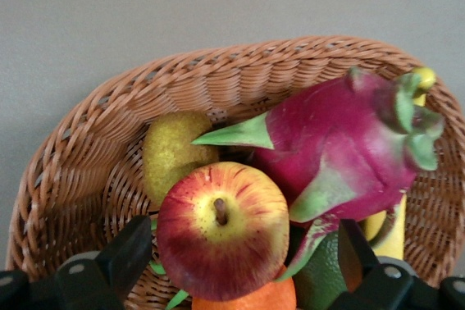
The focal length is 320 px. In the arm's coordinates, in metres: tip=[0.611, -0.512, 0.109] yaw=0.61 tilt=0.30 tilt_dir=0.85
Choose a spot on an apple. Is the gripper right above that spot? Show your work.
Apple: pixel (223, 225)
Where the gripper would land: (245, 236)
Gap right in the picture ≈ -0.011 m
Gap up in the picture ≈ 0.008 m
Picture right, in the arm's axes = (cos(yaw), sin(yaw)) = (cos(0.61), sin(0.61)) = (0.820, 0.573)
Picture up, in the arm's axes = (-sin(yaw), cos(yaw)) = (-0.573, 0.820)
Move = gap right × picture right + gap up × picture up = -0.011 × (0.820, 0.573) + 0.008 × (-0.573, 0.820) = (-0.014, 0.000) m
Goal = tip + move = (0.611, -0.512) + (-0.014, 0.000) = (0.597, -0.512) m
Distance to move = √((-0.014)² + 0.000²) = 0.014 m
Lined up (within 0.02 m)? 0.014 < 0.02, so yes
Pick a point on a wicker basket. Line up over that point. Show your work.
Wicker basket: pixel (80, 191)
Where the gripper would land: (245, 236)
Gap right in the picture ≈ -0.093 m
Gap up in the picture ≈ 0.014 m
Picture right, in the arm's axes = (cos(yaw), sin(yaw)) = (cos(0.61), sin(0.61)) = (0.820, 0.573)
Picture up, in the arm's axes = (-sin(yaw), cos(yaw)) = (-0.573, 0.820)
Move = gap right × picture right + gap up × picture up = -0.093 × (0.820, 0.573) + 0.014 × (-0.573, 0.820) = (-0.084, -0.042) m
Goal = tip + move = (0.611, -0.512) + (-0.084, -0.042) = (0.527, -0.554) m
Distance to move = √((-0.084)² + (-0.042)²) = 0.094 m
Lined up to begin with (within 0.02 m)? 0.094 ≥ 0.02, so no
